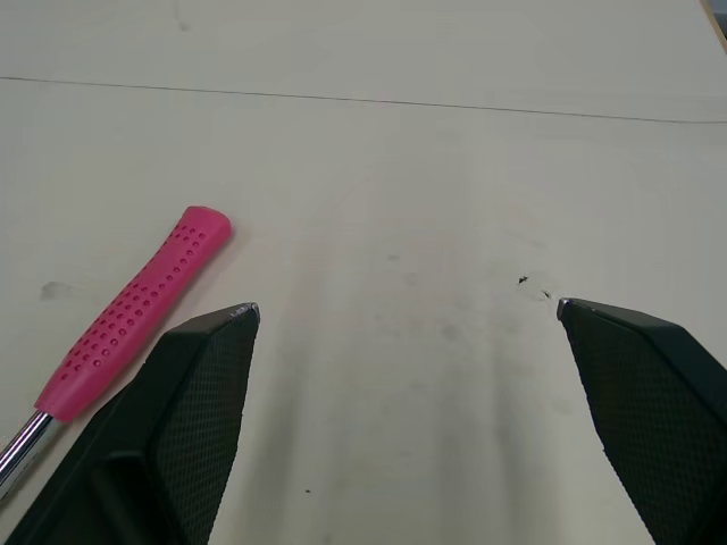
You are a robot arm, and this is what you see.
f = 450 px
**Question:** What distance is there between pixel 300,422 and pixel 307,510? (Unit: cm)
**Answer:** The distance is about 2.9 cm.

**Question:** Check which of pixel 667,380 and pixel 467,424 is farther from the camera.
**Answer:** pixel 467,424

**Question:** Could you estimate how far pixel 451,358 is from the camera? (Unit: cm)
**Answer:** 17.7 cm or so.

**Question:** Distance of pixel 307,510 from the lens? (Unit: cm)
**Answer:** Estimated at 14.7 cm.

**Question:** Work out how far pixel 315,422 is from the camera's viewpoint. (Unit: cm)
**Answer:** The camera is 16.4 cm from pixel 315,422.

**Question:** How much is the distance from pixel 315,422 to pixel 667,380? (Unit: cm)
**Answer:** About 12.2 cm, straight-line.

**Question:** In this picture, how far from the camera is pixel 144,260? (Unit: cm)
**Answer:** 20.8 cm from the camera.

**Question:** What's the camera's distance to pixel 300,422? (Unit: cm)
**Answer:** Depth: 16.4 cm.

